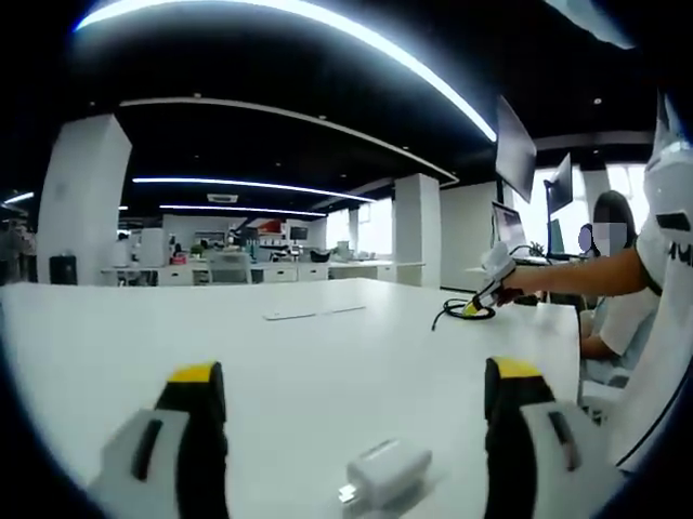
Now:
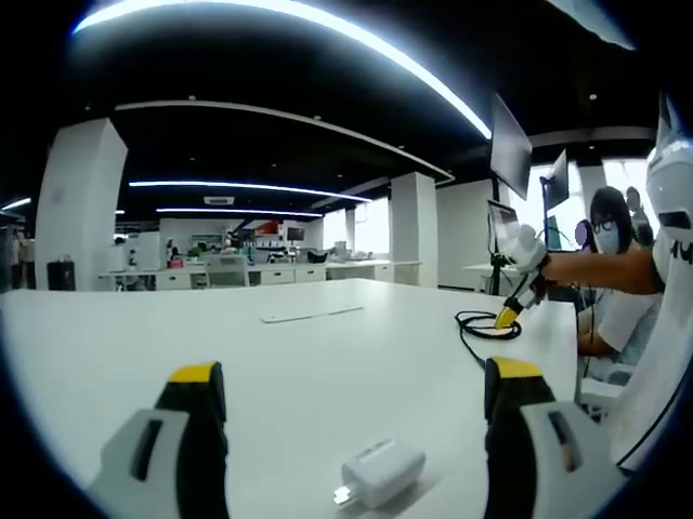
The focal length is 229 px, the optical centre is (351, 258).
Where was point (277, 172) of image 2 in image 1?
[281, 171]
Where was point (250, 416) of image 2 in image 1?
[251, 414]
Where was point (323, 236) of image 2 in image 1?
[326, 235]
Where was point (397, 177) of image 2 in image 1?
[401, 178]
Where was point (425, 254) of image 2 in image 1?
[428, 255]
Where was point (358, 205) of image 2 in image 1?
[362, 206]
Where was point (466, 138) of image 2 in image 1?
[470, 141]
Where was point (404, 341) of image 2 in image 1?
[406, 341]
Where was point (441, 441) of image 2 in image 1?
[443, 442]
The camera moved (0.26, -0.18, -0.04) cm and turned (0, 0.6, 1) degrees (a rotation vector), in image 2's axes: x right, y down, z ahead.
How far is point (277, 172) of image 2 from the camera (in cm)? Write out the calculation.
In image 1: (281, 171)
Lens distortion: too large to triangulate
Depth ≈ 453.4 cm
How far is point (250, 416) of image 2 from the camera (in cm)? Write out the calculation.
In image 1: (251, 414)
Lens distortion: too large to triangulate
Depth ≈ 17.7 cm
